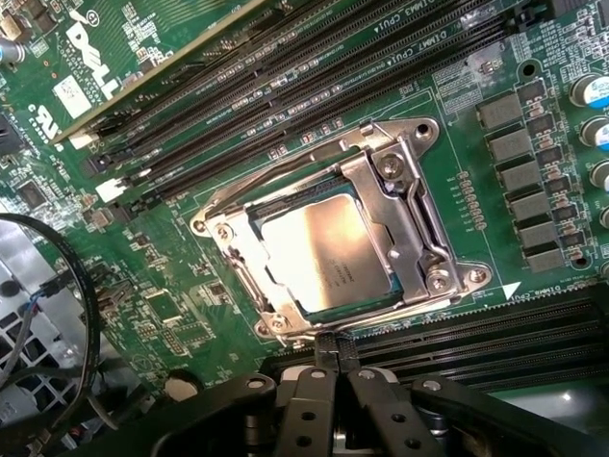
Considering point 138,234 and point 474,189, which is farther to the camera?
point 138,234

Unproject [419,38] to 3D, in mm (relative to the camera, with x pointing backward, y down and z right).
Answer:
(-109, -55, 33)

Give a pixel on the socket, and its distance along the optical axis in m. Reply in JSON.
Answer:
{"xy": [400, 181], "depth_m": 0.126}

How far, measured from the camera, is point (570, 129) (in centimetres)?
11.1

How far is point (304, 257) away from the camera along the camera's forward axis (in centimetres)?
14.3

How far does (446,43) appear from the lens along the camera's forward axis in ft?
0.337

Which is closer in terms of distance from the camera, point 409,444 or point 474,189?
point 409,444

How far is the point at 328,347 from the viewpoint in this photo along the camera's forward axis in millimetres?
137

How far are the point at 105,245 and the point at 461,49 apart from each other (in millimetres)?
166

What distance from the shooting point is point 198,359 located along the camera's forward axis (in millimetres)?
196

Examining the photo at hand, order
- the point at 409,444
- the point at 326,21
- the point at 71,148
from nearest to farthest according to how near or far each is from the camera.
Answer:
the point at 409,444 < the point at 326,21 < the point at 71,148

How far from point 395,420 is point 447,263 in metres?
0.065

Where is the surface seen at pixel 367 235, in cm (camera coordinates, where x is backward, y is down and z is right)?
(-13.2, 0.2, 2.2)

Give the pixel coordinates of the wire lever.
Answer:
(420, 222)

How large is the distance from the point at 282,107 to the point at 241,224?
0.152 ft

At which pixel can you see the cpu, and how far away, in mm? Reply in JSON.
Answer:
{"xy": [323, 256], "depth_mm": 140}

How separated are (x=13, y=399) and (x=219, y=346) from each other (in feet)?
0.437

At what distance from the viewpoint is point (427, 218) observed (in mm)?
128

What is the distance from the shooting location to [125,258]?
0.582 feet

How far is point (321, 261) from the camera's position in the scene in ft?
0.463
